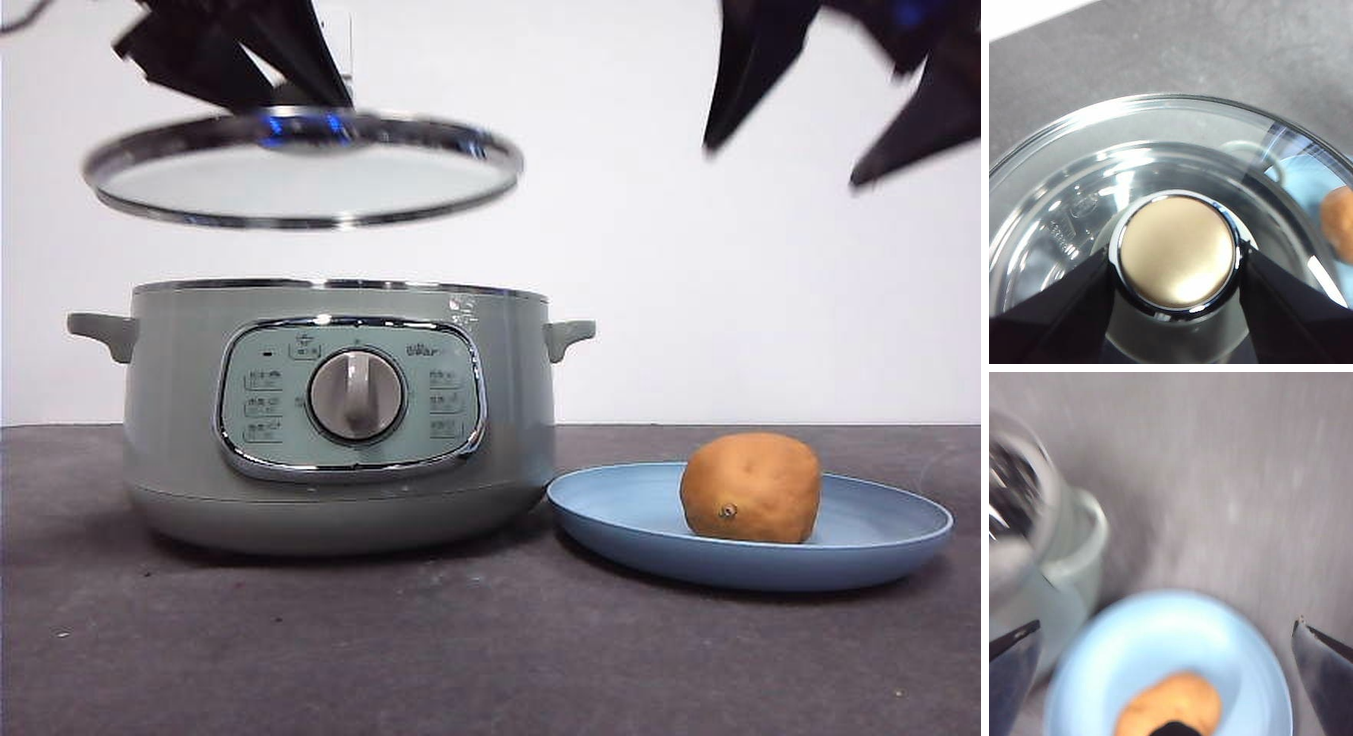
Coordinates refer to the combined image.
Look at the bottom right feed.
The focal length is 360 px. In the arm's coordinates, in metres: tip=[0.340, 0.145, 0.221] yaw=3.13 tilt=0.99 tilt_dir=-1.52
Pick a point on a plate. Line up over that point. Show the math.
Plate: pixel (1171, 635)
Going straight down, the gripper lands at: (1185, 716)
Error right in the picture ≈ -0.014 m
Error up in the picture ≈ 0.082 m
Picture right, in the arm's axes = (cos(yaw), sin(yaw)) = (cos(3.13), sin(3.13)) = (-1.000, 0.012)
Picture up, in the arm's axes = (-sin(yaw), cos(yaw)) = (-0.012, -1.000)
Move = error right * picture right + error up * picture up = -0.014 * (-1.000, 0.012) + 0.082 * (-0.012, -1.000) = (0.013, -0.082) m
Goal = tip + move = (0.340, 0.145) + (0.013, -0.082) = (0.353, 0.063) m
Length of the move = sqrt(0.013^2 + (-0.082)^2) = 0.083 m
Lined up already (within 0.02 m)? 0.083 >= 0.02, so no
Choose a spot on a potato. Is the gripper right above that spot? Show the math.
Potato: pixel (1174, 706)
Going straight down, the gripper lands at: (1185, 716)
Error right in the picture ≈ -0.008 m
Error up in the picture ≈ 0.007 m
Picture right, in the arm's axes = (cos(yaw), sin(yaw)) = (cos(3.13), sin(3.13)) = (-1.000, 0.012)
Picture up, in the arm's axes = (-sin(yaw), cos(yaw)) = (-0.012, -1.000)
Move = error right * picture right + error up * picture up = -0.008 * (-1.000, 0.012) + 0.007 * (-0.012, -1.000) = (0.008, -0.007) m
Goal = tip + move = (0.340, 0.145) + (0.008, -0.007) = (0.348, 0.138) m
Length of the move = sqrt(0.008^2 + (-0.007)^2) = 0.011 m
Lined up (within 0.02 m)? 0.011 < 0.02, so yes
